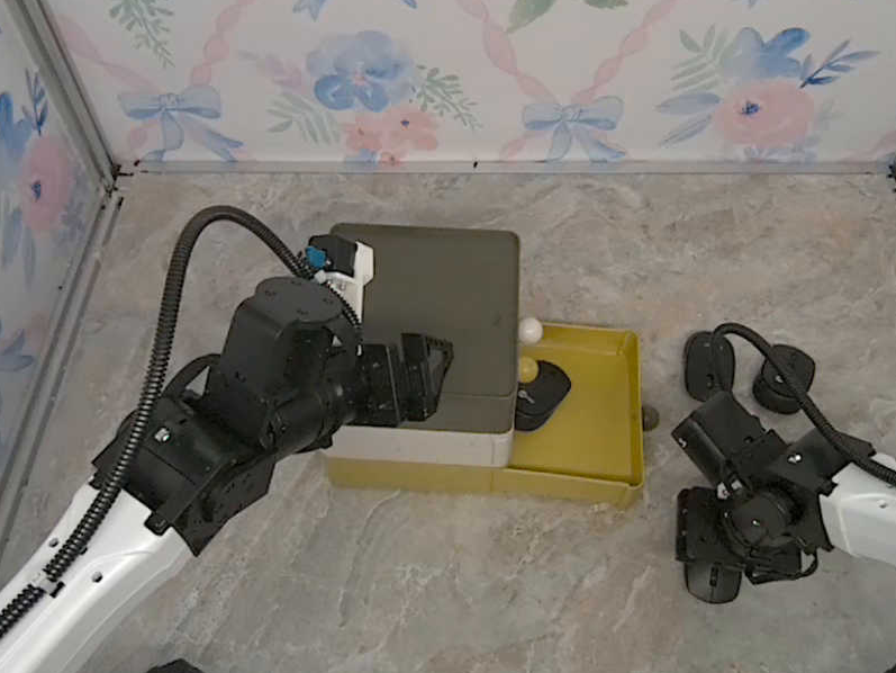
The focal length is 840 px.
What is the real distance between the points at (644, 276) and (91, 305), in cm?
73.1
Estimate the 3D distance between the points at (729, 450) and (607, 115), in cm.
62.8
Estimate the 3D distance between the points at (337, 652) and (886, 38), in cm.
100.0
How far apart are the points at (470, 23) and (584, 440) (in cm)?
54.4
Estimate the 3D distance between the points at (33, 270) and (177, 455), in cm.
72.3
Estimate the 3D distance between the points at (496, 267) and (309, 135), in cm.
49.7
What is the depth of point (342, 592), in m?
0.86
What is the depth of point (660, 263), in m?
1.14
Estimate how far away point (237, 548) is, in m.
0.89
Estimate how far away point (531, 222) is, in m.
1.18
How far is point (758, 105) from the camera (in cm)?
119.6
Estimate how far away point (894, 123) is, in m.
1.22
